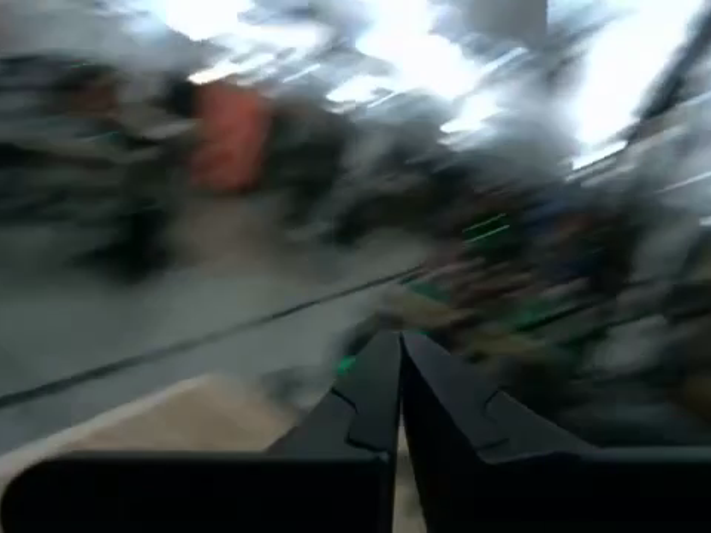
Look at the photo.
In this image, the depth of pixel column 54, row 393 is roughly 2.04 metres.
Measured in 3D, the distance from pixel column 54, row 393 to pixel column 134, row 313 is 0.95 metres.
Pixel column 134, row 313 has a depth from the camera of 2.95 metres.
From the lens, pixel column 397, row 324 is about 1.75 metres away.
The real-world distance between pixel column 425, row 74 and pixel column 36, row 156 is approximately 3.35 metres.
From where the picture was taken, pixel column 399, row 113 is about 4.67 metres away.
